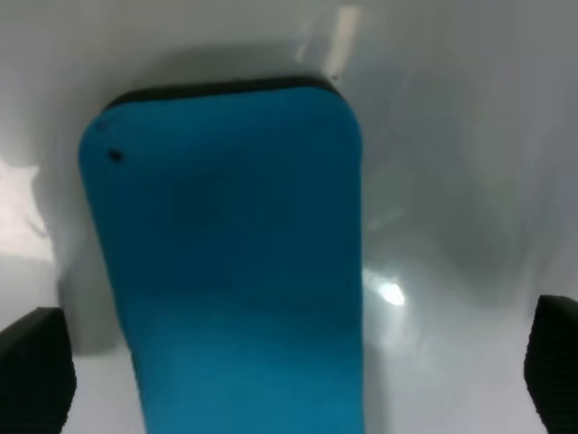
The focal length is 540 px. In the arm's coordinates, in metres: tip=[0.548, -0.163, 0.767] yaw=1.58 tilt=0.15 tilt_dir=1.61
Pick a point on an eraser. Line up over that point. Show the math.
Eraser: at (226, 262)
Where the gripper would land: (308, 359)
Gap right in the picture: about -0.017 m
Gap up in the picture: about 0.024 m
Picture right, in the arm's axes = (cos(yaw), sin(yaw)) = (cos(1.58), sin(1.58)) = (-0.009, 1.000)
Picture up, in the arm's axes = (-sin(yaw), cos(yaw)) = (-1.000, -0.009)
Move = gap right * picture right + gap up * picture up = -0.017 * (-0.009, 1.000) + 0.024 * (-1.000, -0.009) = (-0.024, -0.017) m
New position = tip + move = (0.548, -0.163) + (-0.024, -0.017) = (0.524, -0.180) m
Distance to move = sqrt((-0.024)^2 + (-0.017)^2) = 0.029 m
Lined up before the move (within 0.02 m)? 0.029 >= 0.02, so no
